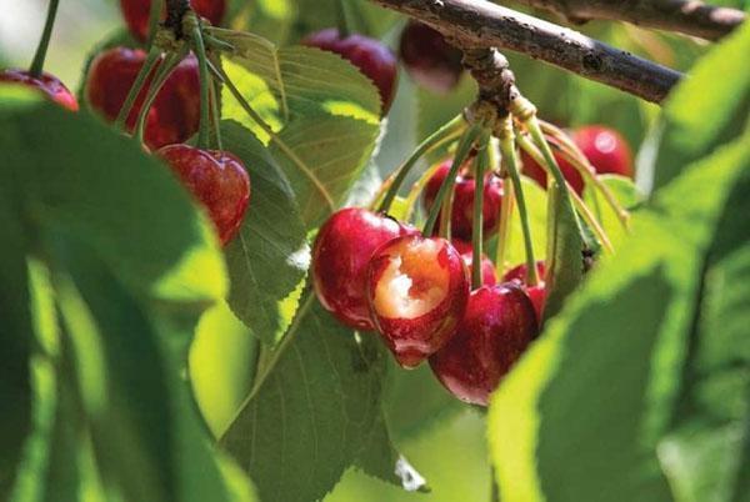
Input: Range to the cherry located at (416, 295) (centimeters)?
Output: Around 46.3 cm
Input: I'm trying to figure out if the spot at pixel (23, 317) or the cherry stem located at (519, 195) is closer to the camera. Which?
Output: The spot at pixel (23, 317)
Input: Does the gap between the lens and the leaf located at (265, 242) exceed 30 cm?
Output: Yes
